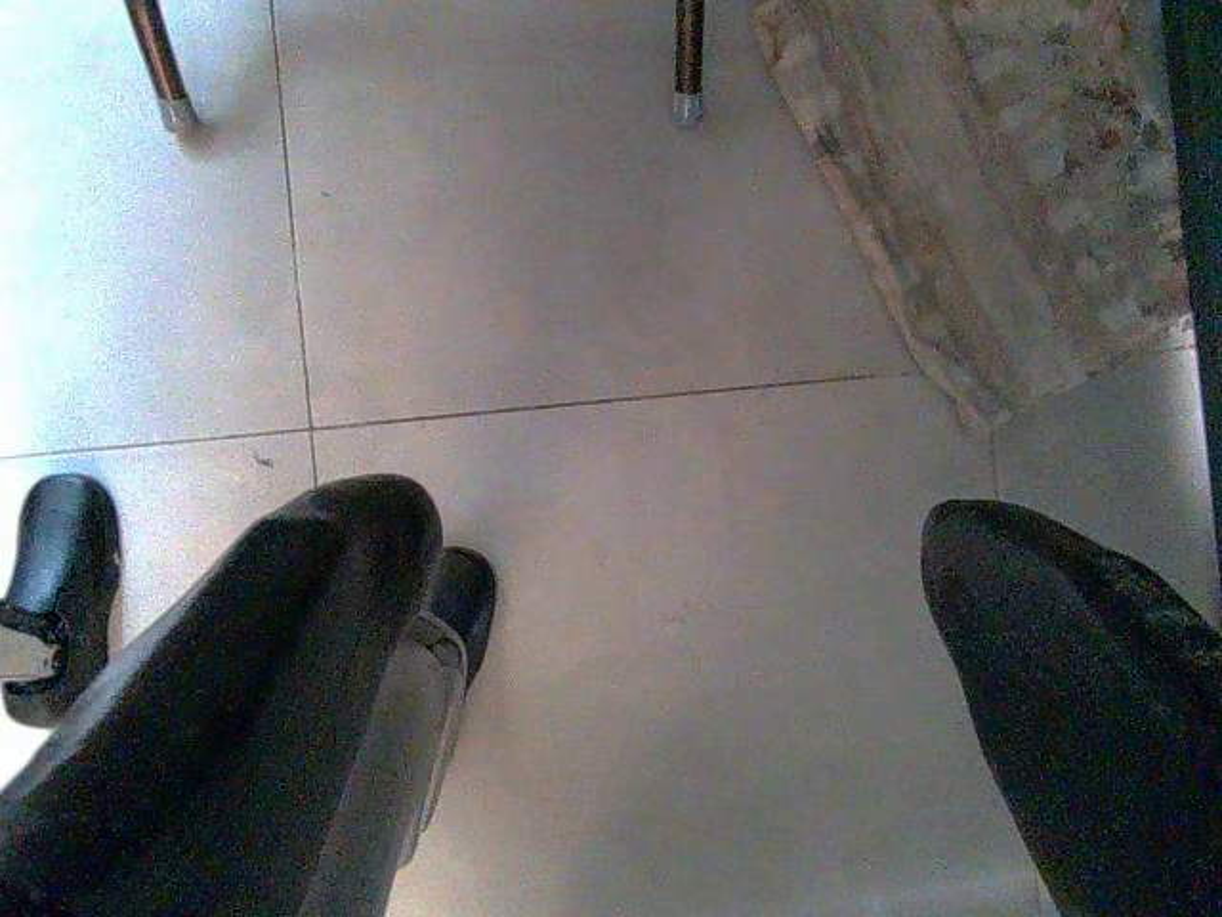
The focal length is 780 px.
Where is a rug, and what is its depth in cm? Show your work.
Position in the image: (993, 172)
Edges: (844, 217), (1176, 181)
Size in pixels = √((1176 − 844)² + (217 − 181)²) = 334 px
Physical size ≈ 29.9 cm
Depth = focal length × physical size / size in pixels = 780 × 29.9 / 334 = 69.8 cm
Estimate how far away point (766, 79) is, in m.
0.641
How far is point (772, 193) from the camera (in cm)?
65.0
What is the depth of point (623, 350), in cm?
63.8
